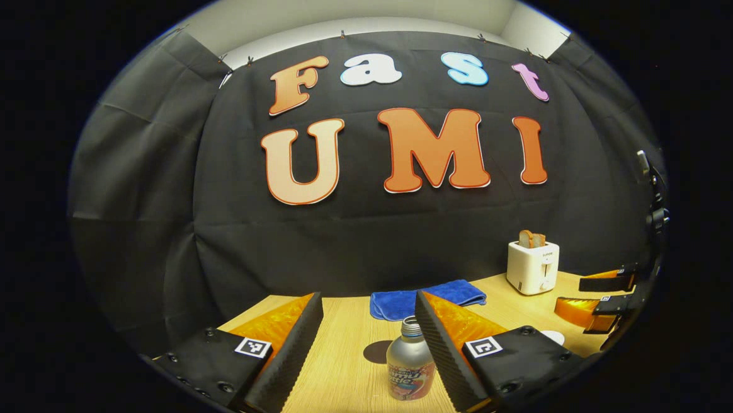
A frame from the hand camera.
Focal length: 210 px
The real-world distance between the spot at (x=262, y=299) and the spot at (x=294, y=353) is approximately seventy-one centimetres.
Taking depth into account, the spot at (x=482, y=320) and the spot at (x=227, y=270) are eighty centimetres apart.
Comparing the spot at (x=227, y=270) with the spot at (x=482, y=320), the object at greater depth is the spot at (x=227, y=270).
